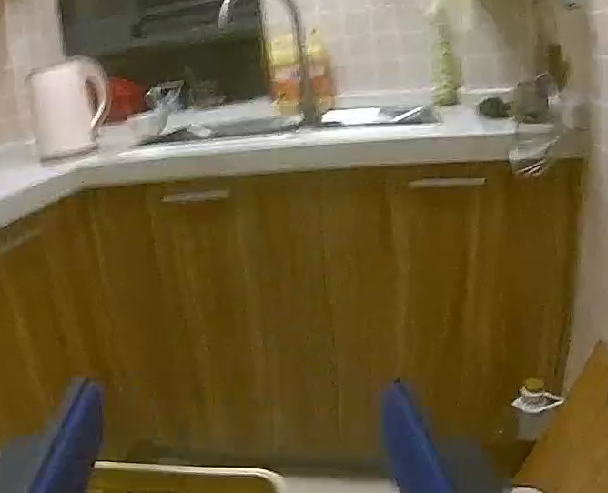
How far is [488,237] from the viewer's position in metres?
1.053

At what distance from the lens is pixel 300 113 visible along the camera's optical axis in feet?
4.915

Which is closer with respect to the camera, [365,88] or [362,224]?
[362,224]

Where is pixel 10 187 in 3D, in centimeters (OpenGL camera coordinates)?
(-56.5, 11.7, -97.7)

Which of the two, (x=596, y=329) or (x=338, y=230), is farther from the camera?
(x=338, y=230)

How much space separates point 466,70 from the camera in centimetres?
137.3

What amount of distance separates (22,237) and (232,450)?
75.3 centimetres

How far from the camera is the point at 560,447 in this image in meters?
0.870

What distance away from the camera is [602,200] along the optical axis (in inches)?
34.16

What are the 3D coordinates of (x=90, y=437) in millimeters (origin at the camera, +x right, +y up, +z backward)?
(-39, -36, -95)

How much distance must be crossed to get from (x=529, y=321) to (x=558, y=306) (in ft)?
0.230

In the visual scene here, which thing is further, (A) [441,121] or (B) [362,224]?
(A) [441,121]

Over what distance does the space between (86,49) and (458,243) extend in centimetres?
137.1

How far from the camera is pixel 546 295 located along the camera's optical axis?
3.512 feet

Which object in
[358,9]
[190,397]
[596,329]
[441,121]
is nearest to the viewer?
[596,329]

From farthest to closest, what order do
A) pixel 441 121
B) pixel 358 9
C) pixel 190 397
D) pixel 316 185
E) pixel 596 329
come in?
1. pixel 358 9
2. pixel 190 397
3. pixel 441 121
4. pixel 316 185
5. pixel 596 329

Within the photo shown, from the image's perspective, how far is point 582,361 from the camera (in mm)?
1003

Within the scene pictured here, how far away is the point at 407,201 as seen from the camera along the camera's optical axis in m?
1.057

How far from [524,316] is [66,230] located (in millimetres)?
976

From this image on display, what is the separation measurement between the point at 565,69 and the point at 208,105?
1.116 meters

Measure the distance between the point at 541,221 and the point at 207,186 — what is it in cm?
66.7

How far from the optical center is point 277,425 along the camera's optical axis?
1.299 m

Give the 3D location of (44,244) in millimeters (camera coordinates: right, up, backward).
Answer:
(-515, 6, -1032)
